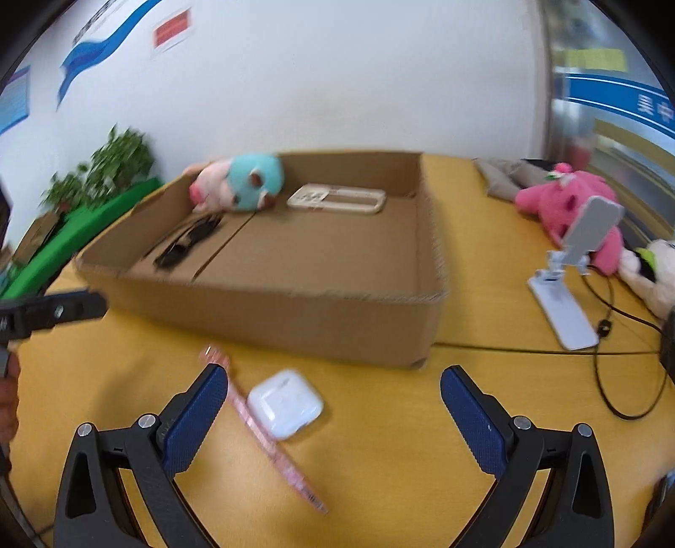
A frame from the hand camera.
Question: How far from the camera would you say the pig plush located at column 241, row 186 is?
Answer: approximately 0.359 m

Question: The cream phone case located at column 338, row 198 nearer to the lens than the shallow cardboard box located at column 295, row 312? Reply YES or NO.
Answer: NO

Question: What's the range from the camera to the white earbud case located at column 285, row 405?
Answer: approximately 0.149 m

Question: Can you see whether pixel column 353, row 266 or pixel column 445, row 347 is farther from the camera?
Answer: pixel column 353, row 266

Question: Pick the nearer of pixel column 476, row 238 and pixel column 357, row 494.
Answer: pixel column 357, row 494

Question: How far off is the cream phone case located at column 338, row 198 from the shallow cardboard box located at column 295, row 312?
Answer: approximately 0.301 m

